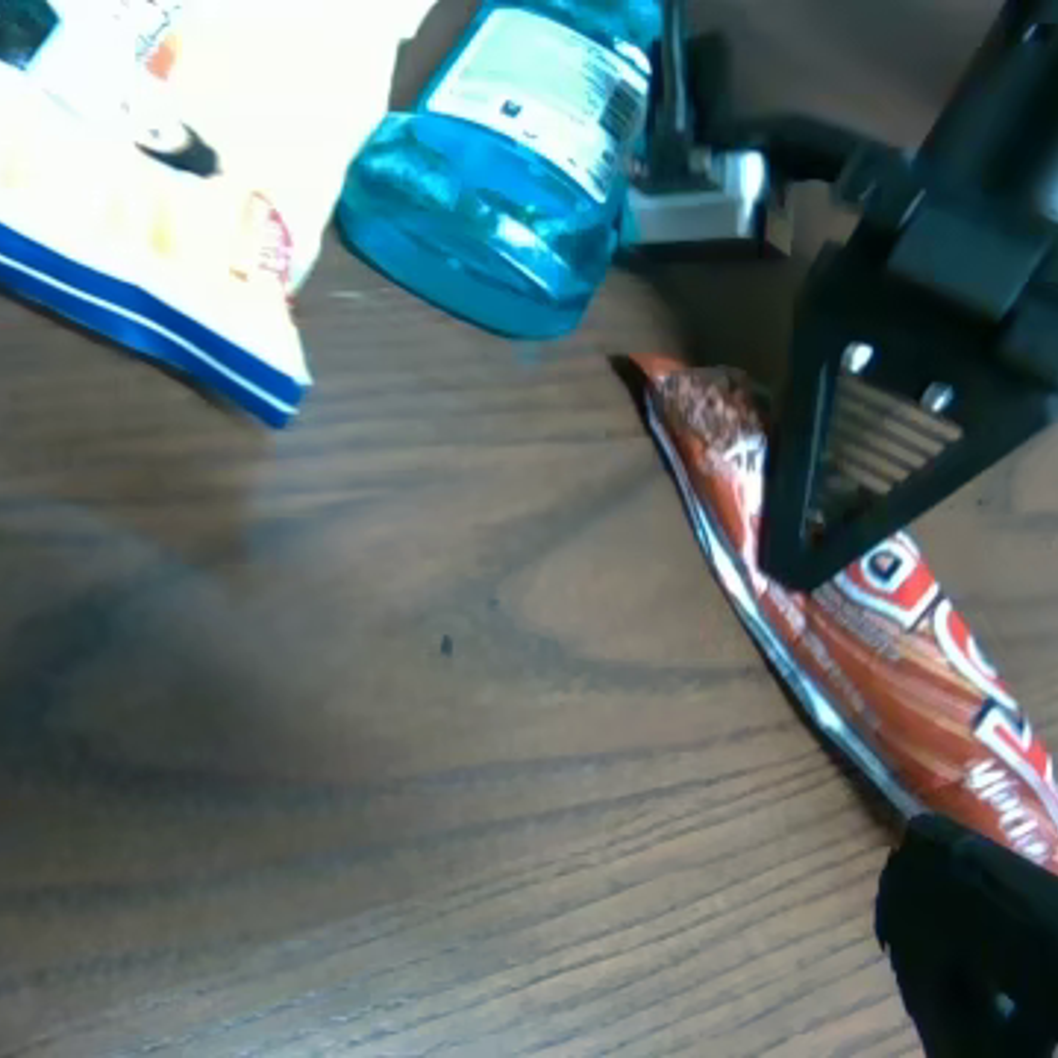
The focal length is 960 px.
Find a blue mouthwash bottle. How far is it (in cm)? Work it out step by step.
Pixel: (486, 180)
Opposite edges: (386, 121), (623, 177)
Apparent span = sqrt((623 - 386)**2 + (177 - 121)**2) = 244 px
True span ~ 6.8 cm
Depth = focal length * true span / apparent span = 960 * 6.8 / 244 = 26.8 cm
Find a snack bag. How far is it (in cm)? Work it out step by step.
Pixel: (891, 677)
Opposite edges: (777, 669), (929, 570)
Apparent span = sqrt((929 - 777)**2 + (669 - 570)**2) = 181 px
True span ~ 4.8 cm
Depth = focal length * true span / apparent span = 960 * 4.8 / 181 = 25.5 cm
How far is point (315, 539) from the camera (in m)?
0.24
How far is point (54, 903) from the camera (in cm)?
19.2
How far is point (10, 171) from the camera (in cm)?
19.8
